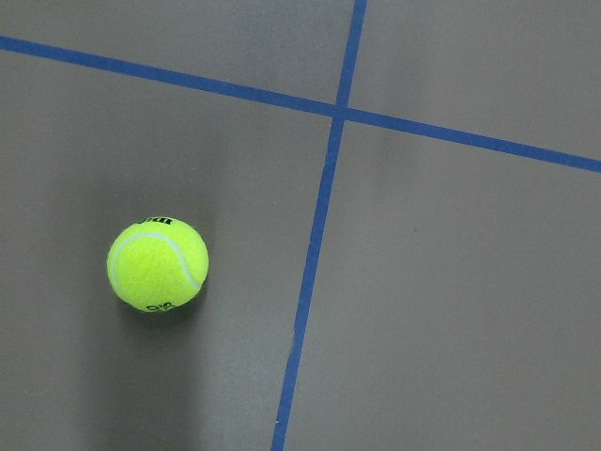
Please report the distance between the lens and the spot at pixel (262, 149). Measure in millimetres. Return JSON.
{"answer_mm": 355}

Please report the distance between the lens and the spot at pixel (470, 316). Measure in millimetres. Return JSON.
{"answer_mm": 376}

Please report the distance between the lens and the spot at pixel (417, 114). Measure in millimetres. Return JSON.
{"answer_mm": 365}

Please report the distance between the lens and the spot at pixel (546, 163). Measure in millimetres. Return JSON.
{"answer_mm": 376}

Please report the distance between the lens and the spot at pixel (193, 401). Measure in millimetres. Return JSON.
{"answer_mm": 357}

Please report the distance between the lens and the spot at pixel (21, 117). Measure in millimetres. Return JSON.
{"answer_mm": 338}

Give the depth of the spot at pixel (285, 403) relative to the camera. Measure in millimetres. Return JSON.
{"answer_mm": 364}

How distant is the spot at pixel (21, 117) from the spot at pixel (285, 403), in millimetres? Return JSON.
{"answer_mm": 312}

